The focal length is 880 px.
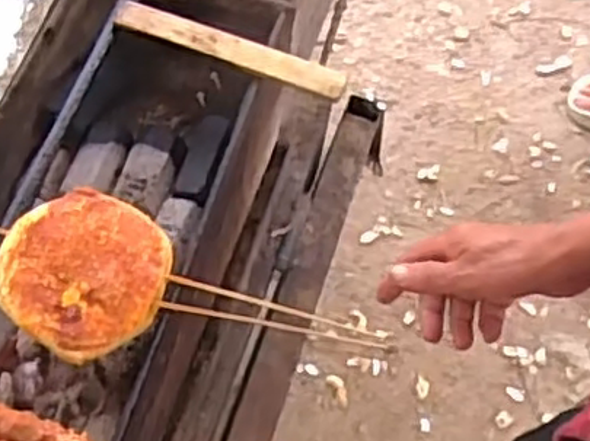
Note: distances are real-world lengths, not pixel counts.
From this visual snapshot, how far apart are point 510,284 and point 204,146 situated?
0.922 ft

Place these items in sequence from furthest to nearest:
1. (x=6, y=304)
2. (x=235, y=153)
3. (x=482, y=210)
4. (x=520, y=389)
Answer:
(x=482, y=210)
(x=520, y=389)
(x=235, y=153)
(x=6, y=304)

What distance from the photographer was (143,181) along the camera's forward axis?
2.315 feet

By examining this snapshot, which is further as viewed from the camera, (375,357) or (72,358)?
(375,357)

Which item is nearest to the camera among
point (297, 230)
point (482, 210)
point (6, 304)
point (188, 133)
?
point (6, 304)

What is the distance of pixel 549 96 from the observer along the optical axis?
165.8 cm

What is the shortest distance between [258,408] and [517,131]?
944 mm

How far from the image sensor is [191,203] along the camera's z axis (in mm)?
689

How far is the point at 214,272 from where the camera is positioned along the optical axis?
2.744 ft

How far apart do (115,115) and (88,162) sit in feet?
0.226

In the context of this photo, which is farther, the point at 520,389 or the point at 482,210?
the point at 482,210

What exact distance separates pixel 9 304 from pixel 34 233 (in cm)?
5.6

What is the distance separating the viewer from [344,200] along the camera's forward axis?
3.181ft

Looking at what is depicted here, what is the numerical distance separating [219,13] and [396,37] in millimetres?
1018

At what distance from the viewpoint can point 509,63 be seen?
5.578ft

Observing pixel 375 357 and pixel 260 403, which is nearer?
pixel 260 403

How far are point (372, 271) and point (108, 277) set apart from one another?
915 mm

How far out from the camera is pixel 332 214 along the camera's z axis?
957 millimetres

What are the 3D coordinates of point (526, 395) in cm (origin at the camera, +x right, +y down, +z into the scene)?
(34.4, 26.3, 139.6)

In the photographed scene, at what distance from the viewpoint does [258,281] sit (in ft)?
2.961

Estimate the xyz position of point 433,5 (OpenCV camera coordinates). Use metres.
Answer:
(0.267, -0.423, 1.757)

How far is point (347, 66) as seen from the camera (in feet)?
5.468

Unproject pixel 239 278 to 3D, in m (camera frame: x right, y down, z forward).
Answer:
(-0.054, 0.056, 0.852)
